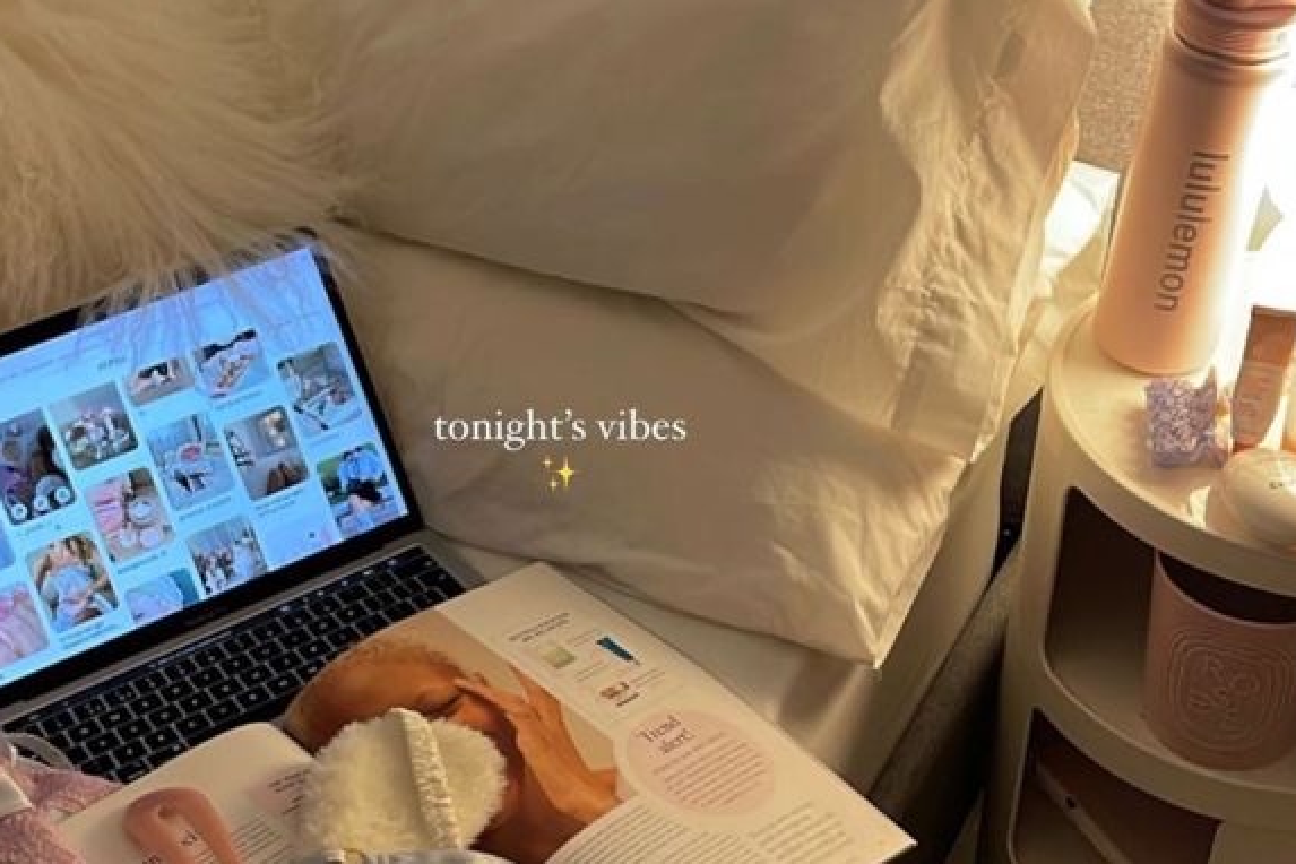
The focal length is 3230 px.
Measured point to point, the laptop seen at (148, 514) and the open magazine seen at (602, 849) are 0.36 m apart.
